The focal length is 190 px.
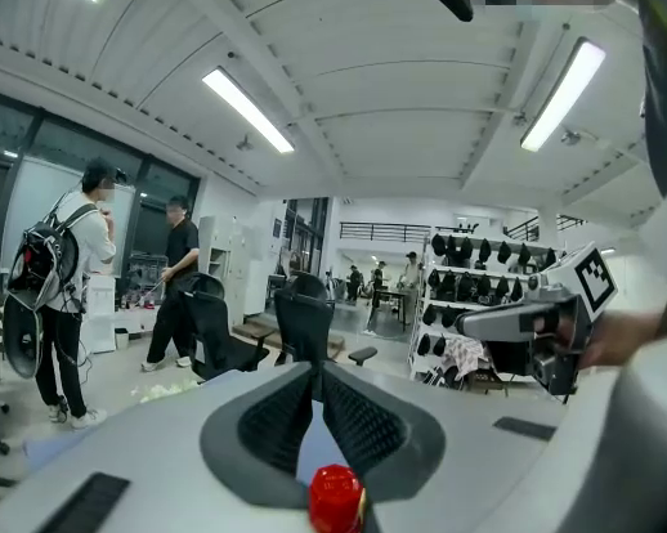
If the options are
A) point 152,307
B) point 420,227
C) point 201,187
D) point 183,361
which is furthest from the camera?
point 420,227

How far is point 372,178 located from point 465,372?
304.0 cm

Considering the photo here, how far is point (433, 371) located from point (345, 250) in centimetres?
291.3

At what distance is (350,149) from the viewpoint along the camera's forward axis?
247.5cm

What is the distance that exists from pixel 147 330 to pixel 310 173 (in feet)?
11.517

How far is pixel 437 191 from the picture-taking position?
9.392ft

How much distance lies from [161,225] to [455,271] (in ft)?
13.646

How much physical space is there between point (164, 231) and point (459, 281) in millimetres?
4230

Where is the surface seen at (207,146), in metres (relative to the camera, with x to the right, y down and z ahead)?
(-1.906, -1.893, 2.369)

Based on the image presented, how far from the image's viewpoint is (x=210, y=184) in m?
2.777

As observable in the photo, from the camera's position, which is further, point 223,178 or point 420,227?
point 420,227

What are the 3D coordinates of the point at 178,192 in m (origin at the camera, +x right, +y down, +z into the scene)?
(-2.532, -1.248, 2.521)

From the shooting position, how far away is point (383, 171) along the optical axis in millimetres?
2970

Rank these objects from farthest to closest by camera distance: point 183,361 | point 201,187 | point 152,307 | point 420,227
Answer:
point 420,227, point 201,187, point 152,307, point 183,361

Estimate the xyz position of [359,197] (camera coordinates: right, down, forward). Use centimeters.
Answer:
(47.4, -121.3, 331.9)

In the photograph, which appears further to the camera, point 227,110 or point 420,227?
point 420,227

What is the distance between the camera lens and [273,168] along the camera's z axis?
10.236 ft

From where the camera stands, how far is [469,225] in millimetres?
3296

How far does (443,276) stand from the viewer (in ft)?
7.369

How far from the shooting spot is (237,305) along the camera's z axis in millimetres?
3032

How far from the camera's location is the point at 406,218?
12.384ft

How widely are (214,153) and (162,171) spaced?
2.902 feet

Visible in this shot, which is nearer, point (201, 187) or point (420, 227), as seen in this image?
point (201, 187)
